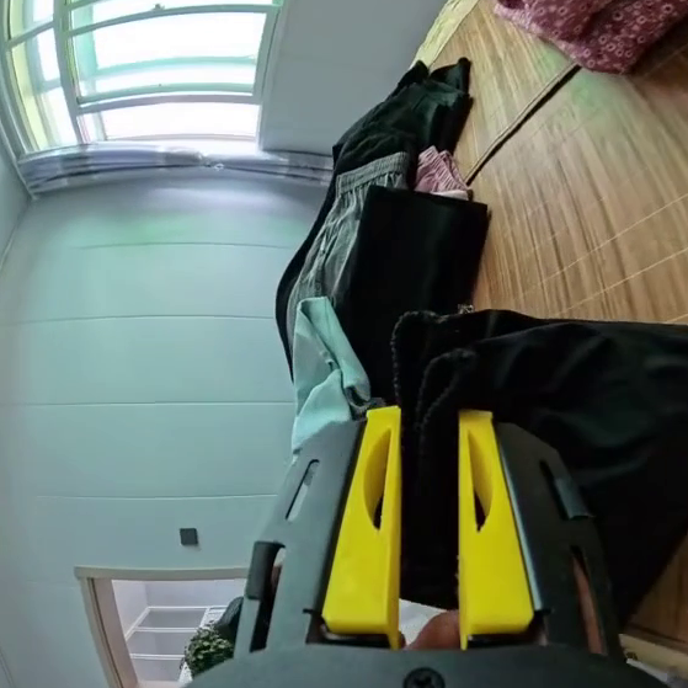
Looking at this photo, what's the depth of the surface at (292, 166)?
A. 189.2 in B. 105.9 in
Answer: B.
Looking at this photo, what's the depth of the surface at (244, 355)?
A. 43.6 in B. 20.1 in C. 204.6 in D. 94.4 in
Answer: D.
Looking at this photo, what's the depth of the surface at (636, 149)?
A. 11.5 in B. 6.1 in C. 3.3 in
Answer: A.
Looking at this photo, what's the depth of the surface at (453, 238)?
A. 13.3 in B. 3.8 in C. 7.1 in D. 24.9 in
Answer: D.
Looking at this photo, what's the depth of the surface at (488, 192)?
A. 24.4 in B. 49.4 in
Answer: A.
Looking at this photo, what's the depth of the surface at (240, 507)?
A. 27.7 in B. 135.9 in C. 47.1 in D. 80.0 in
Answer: D.
